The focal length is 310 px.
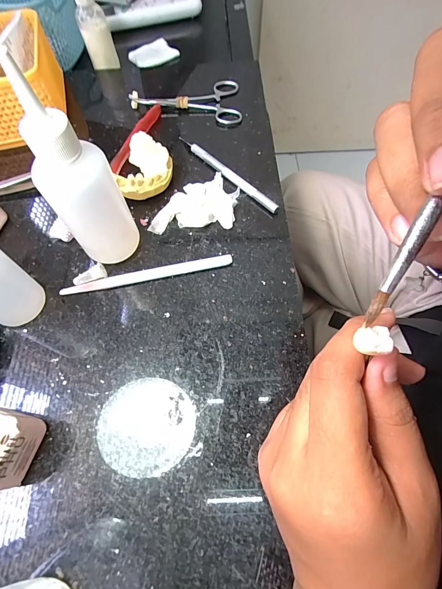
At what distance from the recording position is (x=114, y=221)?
22.9 centimetres

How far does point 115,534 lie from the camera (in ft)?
0.59

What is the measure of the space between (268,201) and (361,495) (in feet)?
0.76

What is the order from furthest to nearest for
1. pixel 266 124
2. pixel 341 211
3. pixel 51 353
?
pixel 341 211 > pixel 266 124 > pixel 51 353

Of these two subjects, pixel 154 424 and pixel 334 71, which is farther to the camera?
pixel 334 71

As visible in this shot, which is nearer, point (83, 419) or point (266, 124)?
point (83, 419)

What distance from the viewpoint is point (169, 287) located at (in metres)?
0.25

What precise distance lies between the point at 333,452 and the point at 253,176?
0.26 metres

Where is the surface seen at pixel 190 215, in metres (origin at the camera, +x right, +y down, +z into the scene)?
(-0.026, -0.070, 0.274)

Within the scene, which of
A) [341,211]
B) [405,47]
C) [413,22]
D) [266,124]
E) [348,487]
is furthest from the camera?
[405,47]

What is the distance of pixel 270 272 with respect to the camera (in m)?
0.25

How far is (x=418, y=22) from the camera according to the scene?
894 millimetres

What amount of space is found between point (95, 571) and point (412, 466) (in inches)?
6.97

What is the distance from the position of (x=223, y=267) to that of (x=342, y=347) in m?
0.15

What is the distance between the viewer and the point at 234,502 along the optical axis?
18.5 cm

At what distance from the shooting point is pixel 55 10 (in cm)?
36.3

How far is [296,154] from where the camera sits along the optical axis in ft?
4.57

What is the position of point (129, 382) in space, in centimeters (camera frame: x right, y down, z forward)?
(-6.4, 6.1, 21.8)

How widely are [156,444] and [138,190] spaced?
8.15 inches

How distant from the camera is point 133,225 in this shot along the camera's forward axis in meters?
0.26

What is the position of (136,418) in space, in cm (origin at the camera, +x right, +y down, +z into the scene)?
(-5.6, 8.3, 20.8)

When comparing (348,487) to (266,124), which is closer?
(348,487)

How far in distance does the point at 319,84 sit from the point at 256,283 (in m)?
1.17
